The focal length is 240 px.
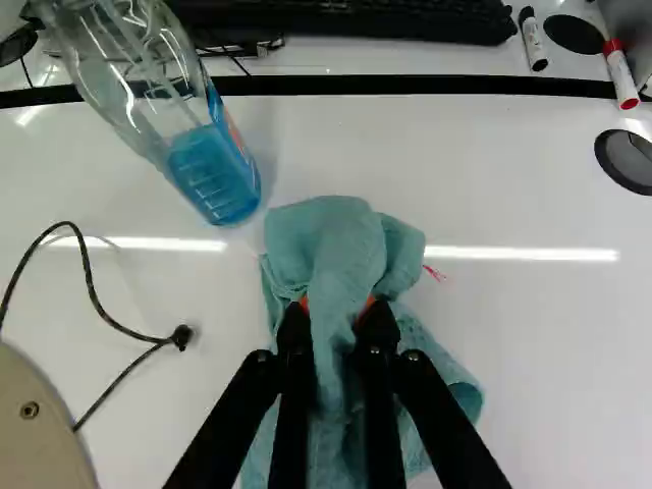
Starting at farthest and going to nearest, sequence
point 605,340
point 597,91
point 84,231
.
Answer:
point 597,91, point 84,231, point 605,340

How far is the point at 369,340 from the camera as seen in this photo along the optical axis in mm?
121

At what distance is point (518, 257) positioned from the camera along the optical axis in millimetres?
224

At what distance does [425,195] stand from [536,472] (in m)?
0.237

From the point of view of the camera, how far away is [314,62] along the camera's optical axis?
1.004ft

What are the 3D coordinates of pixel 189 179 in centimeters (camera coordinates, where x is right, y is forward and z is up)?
(-10.0, 16.8, 5.1)

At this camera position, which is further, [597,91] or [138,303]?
[597,91]

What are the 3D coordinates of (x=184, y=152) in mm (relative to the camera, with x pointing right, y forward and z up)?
(-92, 149, 63)

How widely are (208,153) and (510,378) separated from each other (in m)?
0.279

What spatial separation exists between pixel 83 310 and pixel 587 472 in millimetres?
425

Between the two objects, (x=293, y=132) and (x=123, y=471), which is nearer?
(x=123, y=471)

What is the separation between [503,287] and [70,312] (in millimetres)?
384

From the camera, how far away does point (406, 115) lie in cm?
28.2

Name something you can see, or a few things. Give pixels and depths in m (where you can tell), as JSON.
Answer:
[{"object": "thin black cord", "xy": [91, 291]}, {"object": "towel", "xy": [332, 239], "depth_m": 0.139}]

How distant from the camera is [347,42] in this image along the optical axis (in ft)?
1.041

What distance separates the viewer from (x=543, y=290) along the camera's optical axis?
213mm

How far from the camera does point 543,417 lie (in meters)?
0.180

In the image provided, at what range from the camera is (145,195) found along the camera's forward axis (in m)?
0.247
